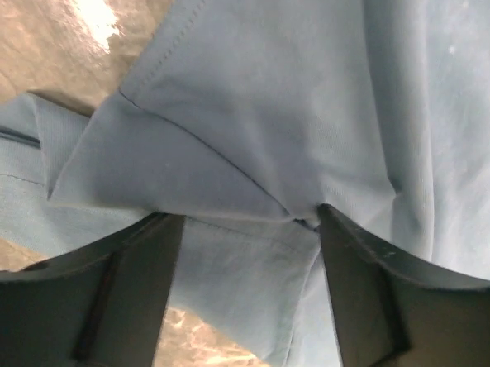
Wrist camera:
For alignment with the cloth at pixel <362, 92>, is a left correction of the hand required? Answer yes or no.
no
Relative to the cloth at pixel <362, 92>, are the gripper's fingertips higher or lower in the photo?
lower
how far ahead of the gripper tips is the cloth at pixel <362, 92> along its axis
3.4 cm
